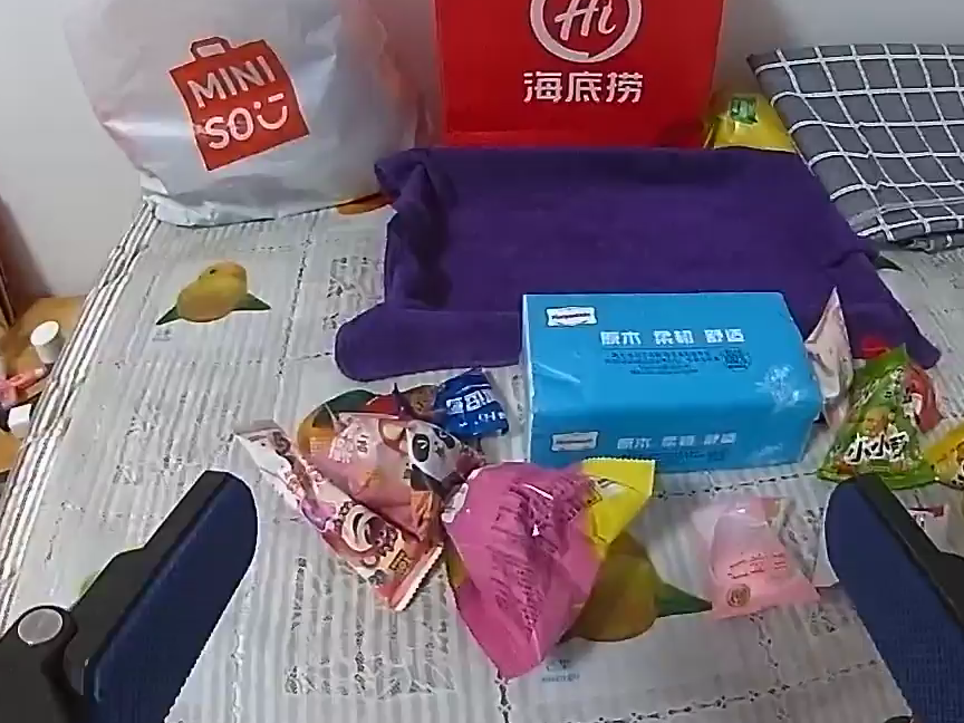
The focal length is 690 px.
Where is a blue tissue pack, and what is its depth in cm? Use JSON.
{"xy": [686, 382], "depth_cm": 33.7}
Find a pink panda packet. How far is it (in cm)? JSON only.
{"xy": [754, 572], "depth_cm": 29.1}
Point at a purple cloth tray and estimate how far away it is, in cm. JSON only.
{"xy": [488, 225], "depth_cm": 53.0}
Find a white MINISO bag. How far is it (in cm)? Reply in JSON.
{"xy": [228, 49], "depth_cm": 43.2}
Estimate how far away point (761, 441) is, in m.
0.350
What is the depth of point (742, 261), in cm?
50.4
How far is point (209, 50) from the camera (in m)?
0.433
